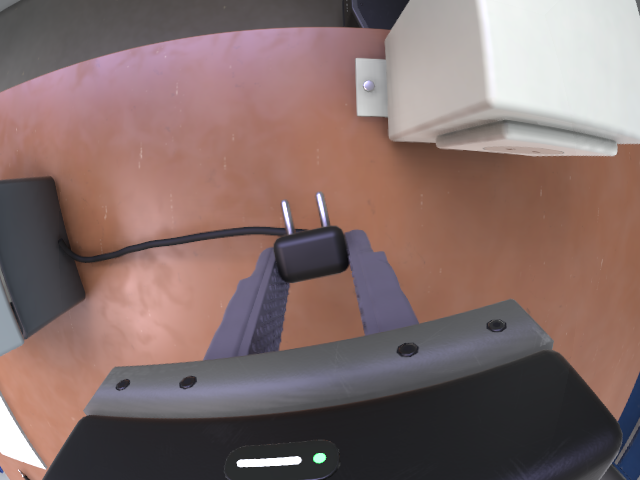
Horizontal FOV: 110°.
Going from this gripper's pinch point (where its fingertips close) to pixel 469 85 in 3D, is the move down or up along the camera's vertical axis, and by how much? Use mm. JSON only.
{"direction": "up", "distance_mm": 72}

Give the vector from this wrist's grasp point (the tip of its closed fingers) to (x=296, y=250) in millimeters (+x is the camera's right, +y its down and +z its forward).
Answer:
(-9, -5, -29)

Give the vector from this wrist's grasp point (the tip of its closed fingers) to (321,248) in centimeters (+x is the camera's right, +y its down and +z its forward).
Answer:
(0.3, -0.6, -3.0)

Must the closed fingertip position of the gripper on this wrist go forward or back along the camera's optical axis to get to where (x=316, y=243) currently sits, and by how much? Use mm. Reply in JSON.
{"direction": "back", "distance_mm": 30}

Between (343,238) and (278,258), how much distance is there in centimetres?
3.3

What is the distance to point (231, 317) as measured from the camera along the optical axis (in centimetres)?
11.7

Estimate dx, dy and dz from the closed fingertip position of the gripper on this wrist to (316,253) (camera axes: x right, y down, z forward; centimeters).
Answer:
(0.0, -0.4, -2.9)

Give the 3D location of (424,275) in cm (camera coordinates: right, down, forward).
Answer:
(9.2, 3.1, 28.3)

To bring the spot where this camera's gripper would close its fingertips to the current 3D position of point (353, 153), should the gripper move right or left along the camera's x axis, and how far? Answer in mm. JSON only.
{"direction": "right", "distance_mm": 29}

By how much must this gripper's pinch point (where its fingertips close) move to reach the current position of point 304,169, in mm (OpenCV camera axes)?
(-10, -66, 75)

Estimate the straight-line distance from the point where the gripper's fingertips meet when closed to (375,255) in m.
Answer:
0.05

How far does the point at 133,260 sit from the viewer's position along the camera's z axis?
27.0 cm

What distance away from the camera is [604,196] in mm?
275

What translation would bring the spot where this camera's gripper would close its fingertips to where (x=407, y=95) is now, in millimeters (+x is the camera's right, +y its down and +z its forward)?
(59, -104, 10)

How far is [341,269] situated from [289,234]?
0.03 meters

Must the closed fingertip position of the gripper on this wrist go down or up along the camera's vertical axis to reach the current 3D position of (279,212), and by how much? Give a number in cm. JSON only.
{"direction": "up", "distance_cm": 3.3}

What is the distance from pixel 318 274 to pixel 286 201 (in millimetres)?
44

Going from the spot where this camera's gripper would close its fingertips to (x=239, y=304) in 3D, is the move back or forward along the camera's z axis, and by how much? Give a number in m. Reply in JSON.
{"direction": "back", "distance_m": 0.061}

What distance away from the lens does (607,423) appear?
0.03m

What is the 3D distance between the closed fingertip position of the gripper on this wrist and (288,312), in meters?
0.12
